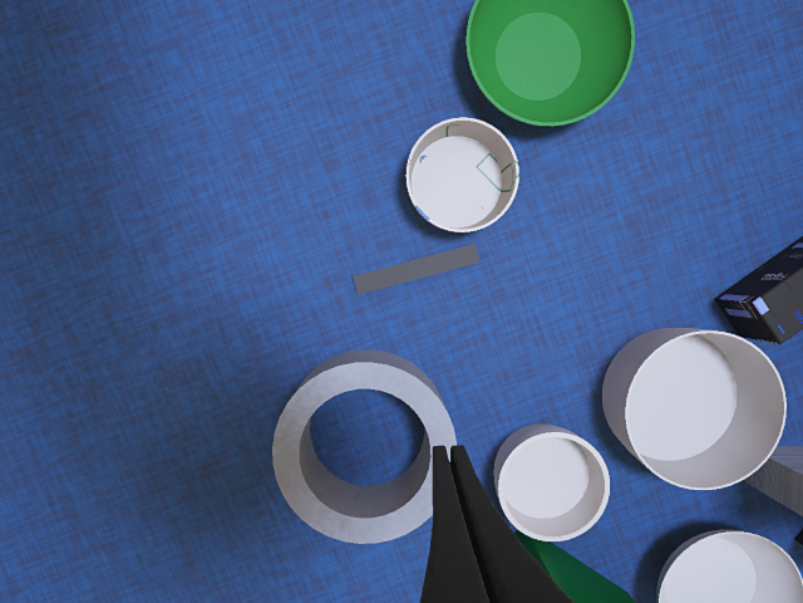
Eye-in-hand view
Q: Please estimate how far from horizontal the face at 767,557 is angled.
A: 54°
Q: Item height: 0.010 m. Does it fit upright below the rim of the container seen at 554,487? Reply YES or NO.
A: YES
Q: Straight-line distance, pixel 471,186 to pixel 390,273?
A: 0.075 m
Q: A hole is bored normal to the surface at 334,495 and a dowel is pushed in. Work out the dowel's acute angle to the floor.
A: 0°
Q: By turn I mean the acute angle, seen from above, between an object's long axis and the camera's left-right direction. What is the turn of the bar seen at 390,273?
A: 15°
